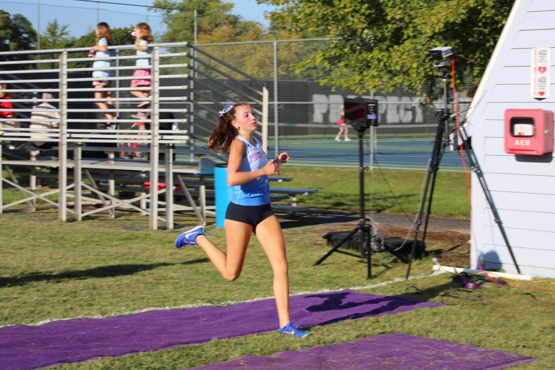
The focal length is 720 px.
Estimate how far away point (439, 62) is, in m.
8.086
